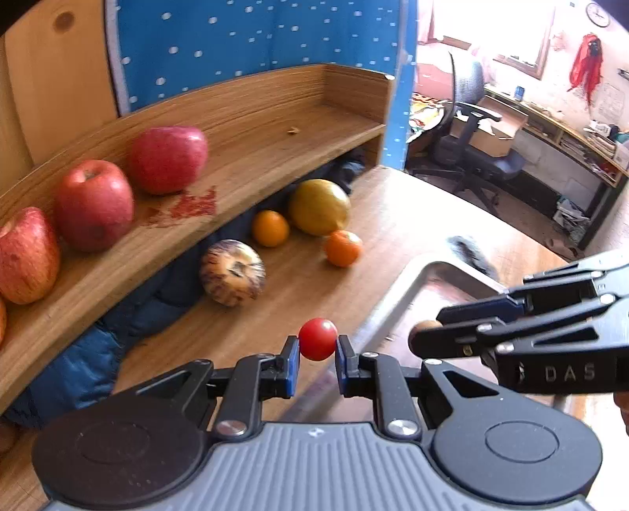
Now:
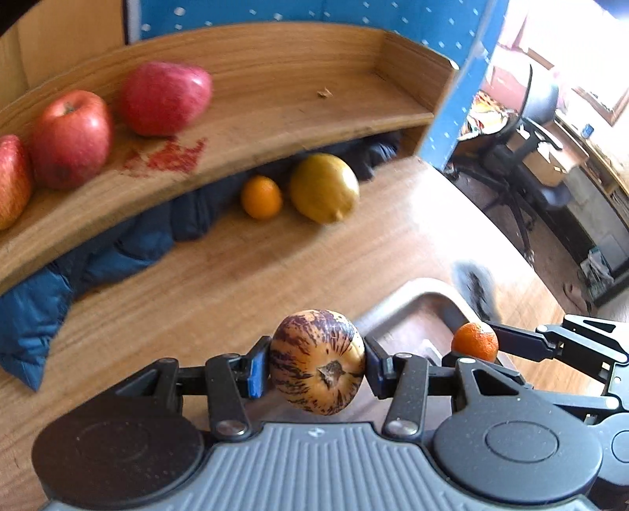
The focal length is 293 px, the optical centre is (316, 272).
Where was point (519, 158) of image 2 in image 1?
[465, 141]
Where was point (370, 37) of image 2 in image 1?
[314, 73]
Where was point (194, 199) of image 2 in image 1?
[216, 240]
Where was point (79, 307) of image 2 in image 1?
[129, 363]
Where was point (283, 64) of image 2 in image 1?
[251, 114]
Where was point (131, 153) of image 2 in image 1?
[151, 211]
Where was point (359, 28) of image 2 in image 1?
[303, 67]
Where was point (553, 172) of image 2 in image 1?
[500, 143]
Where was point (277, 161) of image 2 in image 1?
[275, 194]
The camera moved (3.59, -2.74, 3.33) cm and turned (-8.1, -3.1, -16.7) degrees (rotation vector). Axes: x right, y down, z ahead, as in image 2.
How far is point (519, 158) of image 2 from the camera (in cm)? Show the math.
Same point in image 1: (465, 141)
Lens distortion: too large to triangulate
Depth by eye ≈ 106.0 cm
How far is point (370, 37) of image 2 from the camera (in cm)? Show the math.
Same point in image 1: (314, 73)
Lens distortion: too large to triangulate
Depth by eye ≈ 26.2 cm
